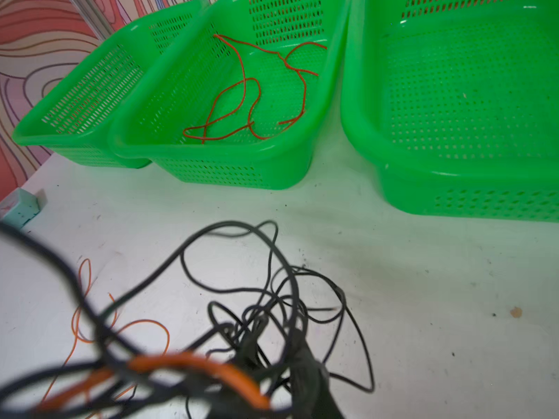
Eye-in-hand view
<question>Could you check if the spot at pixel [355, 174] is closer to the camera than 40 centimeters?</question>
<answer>Yep</answer>
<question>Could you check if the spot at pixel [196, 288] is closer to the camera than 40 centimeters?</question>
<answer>Yep</answer>
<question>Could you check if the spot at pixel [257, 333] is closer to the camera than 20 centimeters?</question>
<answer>Yep</answer>
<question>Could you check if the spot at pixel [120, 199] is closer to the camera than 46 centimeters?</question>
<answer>Yep</answer>
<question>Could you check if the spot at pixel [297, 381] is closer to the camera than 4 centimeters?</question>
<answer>Nope</answer>
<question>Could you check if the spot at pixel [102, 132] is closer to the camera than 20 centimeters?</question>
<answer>Nope</answer>
